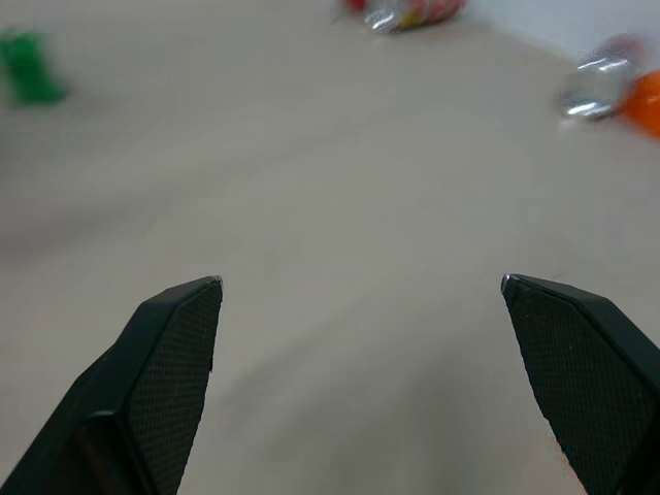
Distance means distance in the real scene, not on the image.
Point 578,393 and point 619,455 sit about 1.2 cm from each other.
Point 632,344 and point 624,325 sit about 0.5 cm from each other.
Point 582,306 and point 636,420 sit about 2.1 cm from each other.
Measured from the camera, point 619,455 is 6.2 cm away.
The camera depth at point 624,325 is 6.9 cm.
